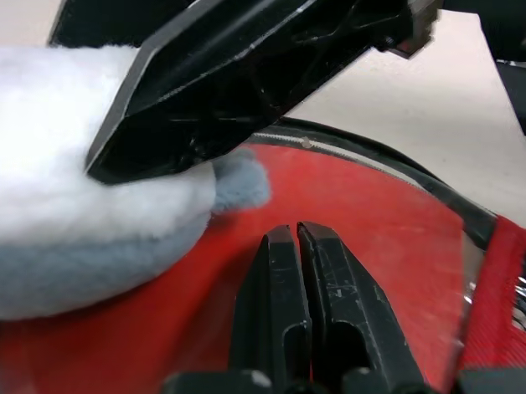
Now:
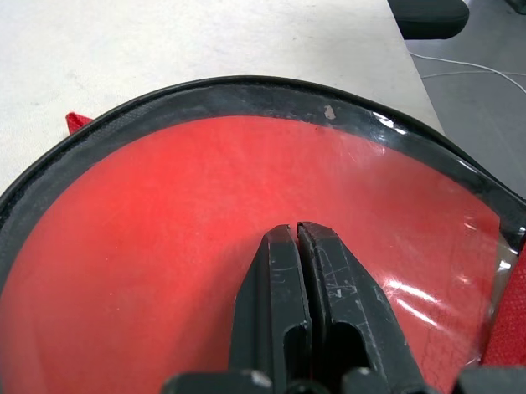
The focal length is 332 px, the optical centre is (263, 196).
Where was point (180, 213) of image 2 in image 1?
hidden
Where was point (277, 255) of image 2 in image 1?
on the gripper
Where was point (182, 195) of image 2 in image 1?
hidden
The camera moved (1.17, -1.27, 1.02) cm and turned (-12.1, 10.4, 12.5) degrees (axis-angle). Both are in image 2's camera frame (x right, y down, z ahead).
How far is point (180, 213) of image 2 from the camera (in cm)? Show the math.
Match in image 1: hidden, so can't triangulate
Depth ≈ 11.1 cm
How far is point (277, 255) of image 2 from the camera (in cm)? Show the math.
Match in image 1: it moves with the camera, so can't triangulate
Depth ≈ 7.5 cm
